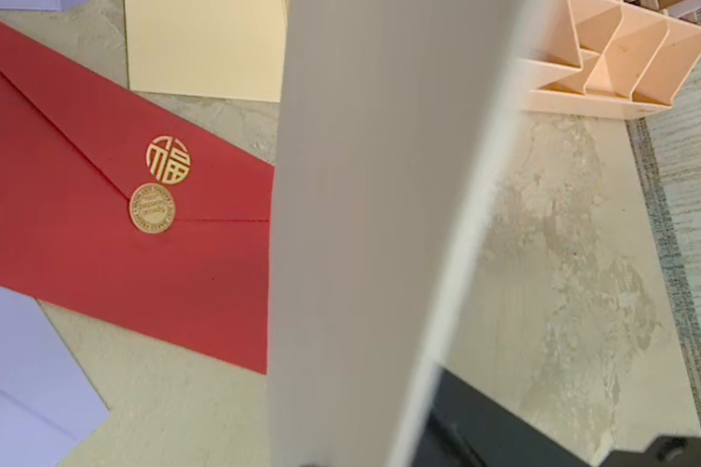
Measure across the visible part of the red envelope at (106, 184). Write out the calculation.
Real span: about 10.8 cm
Endpoints: (62, 307), (138, 95)
Span in pixels = sqrt((138 - 62)^2 + (307 - 95)^2) = 225 px
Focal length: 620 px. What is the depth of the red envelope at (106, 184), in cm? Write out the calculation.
Depth = focal length * real span / span in pixels = 620 * 10.8 / 225 = 29.8 cm
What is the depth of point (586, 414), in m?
0.51
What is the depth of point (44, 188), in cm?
30.1
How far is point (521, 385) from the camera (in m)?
0.47
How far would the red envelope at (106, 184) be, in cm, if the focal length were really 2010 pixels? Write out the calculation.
Depth = focal length * real span / span in pixels = 2010 * 10.8 / 225 = 96.5 cm
